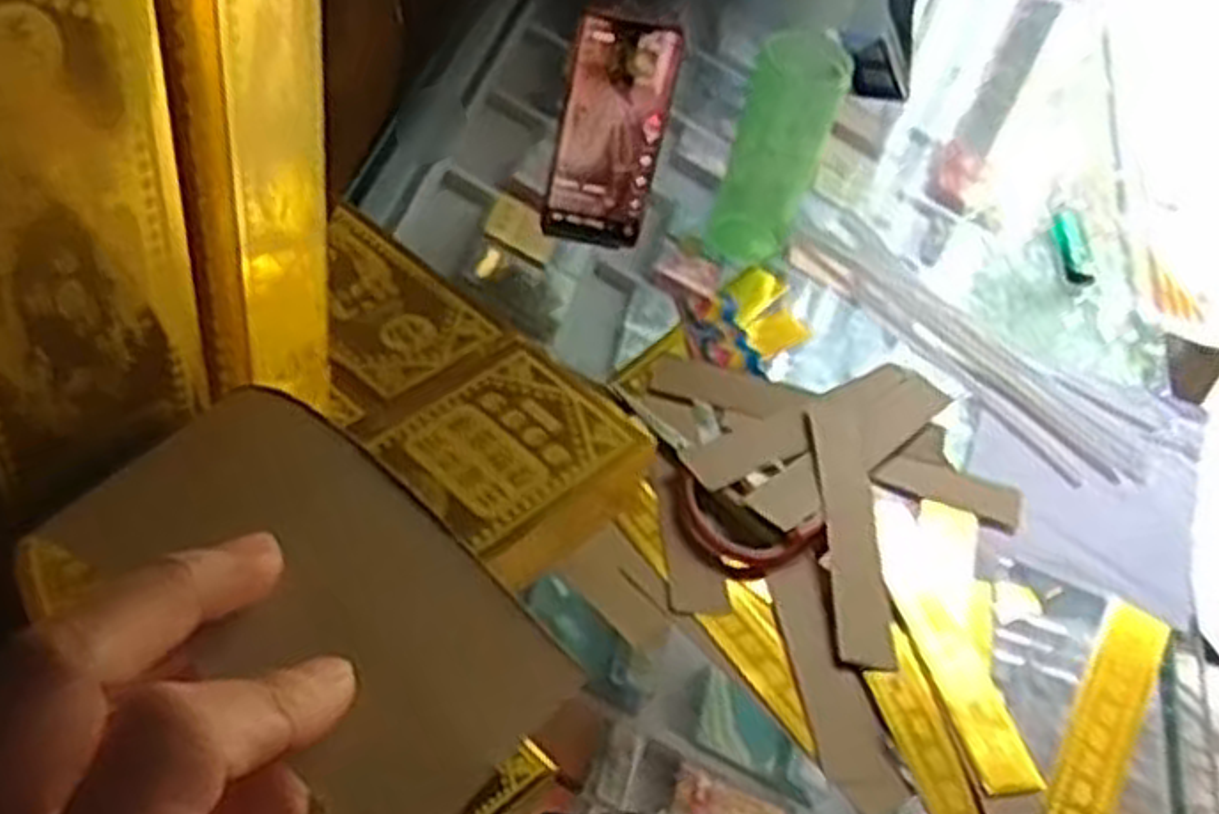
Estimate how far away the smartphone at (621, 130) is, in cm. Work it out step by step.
Opposite edges: (635, 17), (588, 245)
Actual size across the line of sight ≈ 16.6 cm
Size in pixels = √((635 - 588)² + (245 - 17)²) = 233 px
Focal length ≈ 1170 px
Distance = focal length · actual size / size in pixels = 1170 · 16.6 / 233 = 83.4 cm
